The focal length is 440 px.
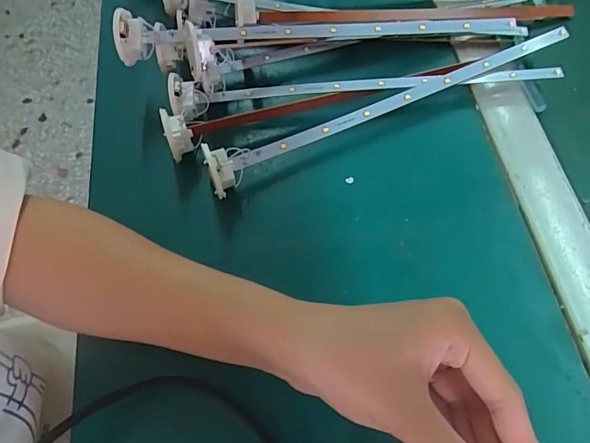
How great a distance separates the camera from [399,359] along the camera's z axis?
0.621 ft

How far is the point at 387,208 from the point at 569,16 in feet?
0.82

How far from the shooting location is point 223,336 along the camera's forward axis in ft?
0.68

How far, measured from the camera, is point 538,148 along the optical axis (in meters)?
0.32

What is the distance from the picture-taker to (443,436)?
18.2cm

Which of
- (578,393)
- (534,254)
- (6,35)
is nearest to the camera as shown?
(578,393)

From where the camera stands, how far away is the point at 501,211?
29.3cm

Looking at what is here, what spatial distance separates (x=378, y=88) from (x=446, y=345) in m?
0.21

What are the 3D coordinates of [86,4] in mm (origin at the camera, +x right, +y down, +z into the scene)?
(-688, -718, 1459)

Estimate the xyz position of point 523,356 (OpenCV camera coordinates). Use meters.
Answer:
(0.132, 0.078, 0.255)

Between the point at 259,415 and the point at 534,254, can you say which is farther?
the point at 534,254

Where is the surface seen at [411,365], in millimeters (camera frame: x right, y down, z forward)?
(50, 61, 189)

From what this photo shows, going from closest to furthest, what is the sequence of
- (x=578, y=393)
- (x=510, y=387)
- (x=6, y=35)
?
1. (x=510, y=387)
2. (x=578, y=393)
3. (x=6, y=35)

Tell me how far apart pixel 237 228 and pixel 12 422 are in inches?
6.52

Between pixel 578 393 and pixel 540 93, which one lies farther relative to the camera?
pixel 540 93

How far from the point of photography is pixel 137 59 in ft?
1.09

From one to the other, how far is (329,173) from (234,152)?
0.07m

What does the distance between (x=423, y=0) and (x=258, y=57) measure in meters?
0.16

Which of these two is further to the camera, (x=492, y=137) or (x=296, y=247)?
(x=492, y=137)

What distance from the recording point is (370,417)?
19.0 cm

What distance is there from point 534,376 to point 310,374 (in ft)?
0.47

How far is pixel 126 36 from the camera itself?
0.31m

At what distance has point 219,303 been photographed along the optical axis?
21.4cm
